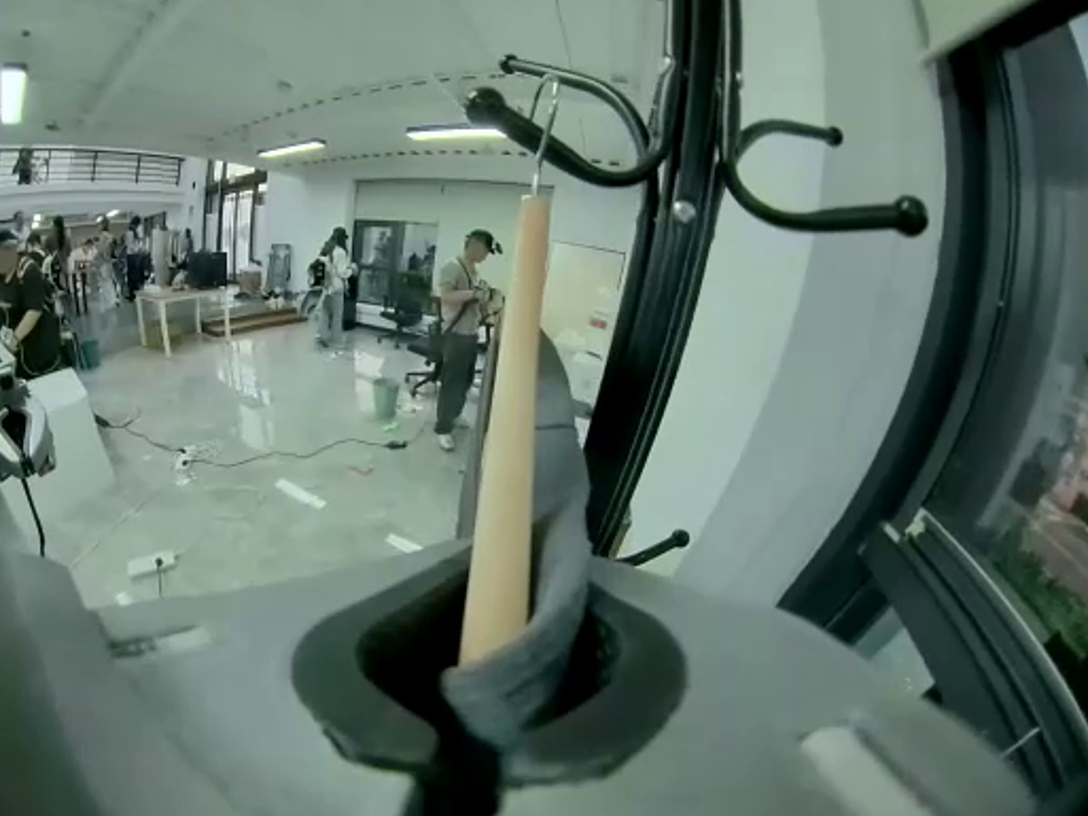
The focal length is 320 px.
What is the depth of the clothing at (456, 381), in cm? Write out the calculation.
True size ≈ 65.9 cm
Endpoints: (454, 421), (460, 335)
Size in pixels = √((460 − 454)² + (421 − 335)²) = 86 px
Distance = focal length × true size ÷ size in pixels = 320 × 65.9 ÷ 86 = 245.2 cm
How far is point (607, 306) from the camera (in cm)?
192.1
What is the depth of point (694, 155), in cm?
14.5
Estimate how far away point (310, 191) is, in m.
4.493
